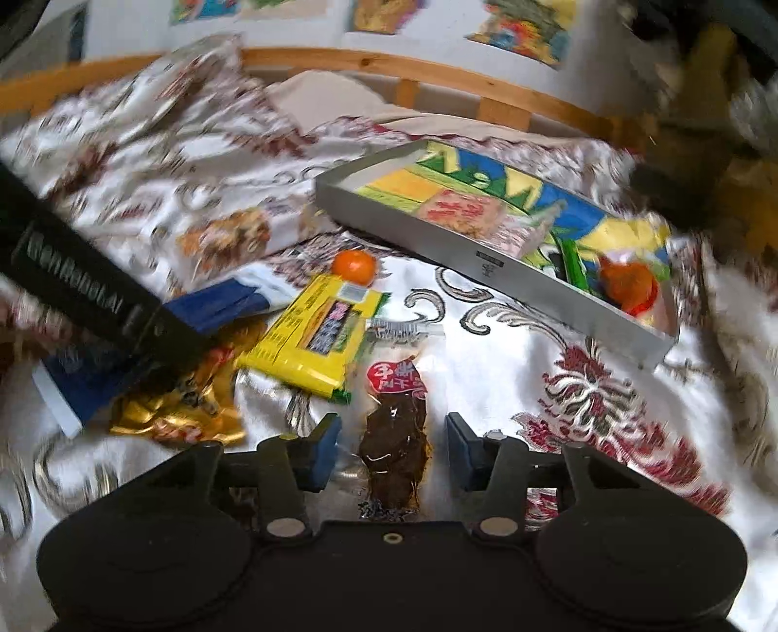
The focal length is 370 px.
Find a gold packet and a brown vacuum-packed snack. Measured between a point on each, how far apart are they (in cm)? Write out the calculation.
Gold packet: at (179, 413), depth ≈ 14.5 cm
Brown vacuum-packed snack: at (397, 437), depth ≈ 13.6 cm
Difference in the image plane ≈ 10.0 cm
Depth difference = 14.5 - 13.6 = 0.9 cm
Straight-line distance = √(difference in the image plane² + depth difference²) = √(10.0² + 0.9²) = 10.0 cm
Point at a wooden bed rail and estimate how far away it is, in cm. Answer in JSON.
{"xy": [389, 63], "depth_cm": 65.7}
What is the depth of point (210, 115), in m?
0.516
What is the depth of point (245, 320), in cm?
19.9
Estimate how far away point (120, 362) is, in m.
0.126
